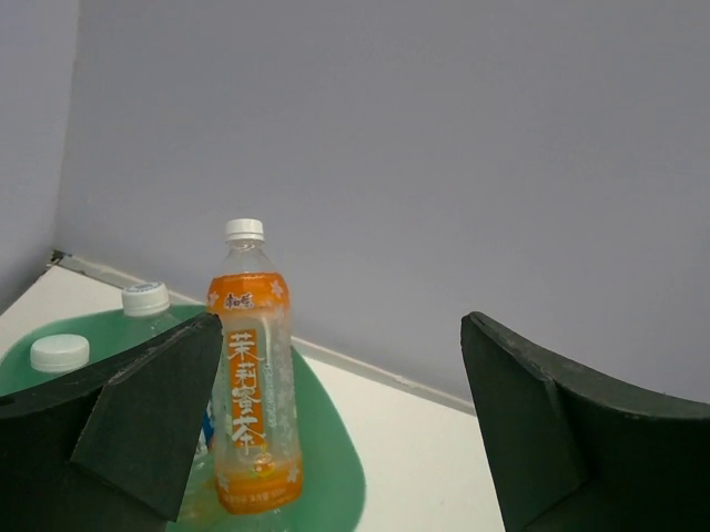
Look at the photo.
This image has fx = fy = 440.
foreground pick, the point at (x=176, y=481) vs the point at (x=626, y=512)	The point at (x=626, y=512).
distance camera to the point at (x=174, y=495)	112 millimeters.
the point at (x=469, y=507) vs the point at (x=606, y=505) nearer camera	The point at (x=606, y=505).
